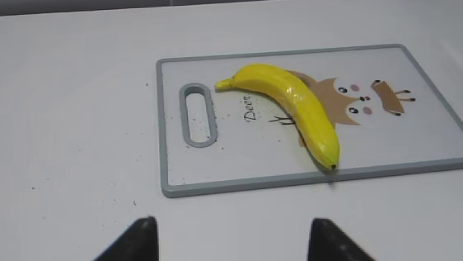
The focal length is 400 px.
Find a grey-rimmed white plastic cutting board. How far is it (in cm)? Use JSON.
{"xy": [258, 152], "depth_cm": 45.8}
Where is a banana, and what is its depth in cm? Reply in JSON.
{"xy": [270, 80], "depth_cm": 49.8}
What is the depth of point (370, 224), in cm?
40.5
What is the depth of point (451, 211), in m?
0.419
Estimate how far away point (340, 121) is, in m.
0.492
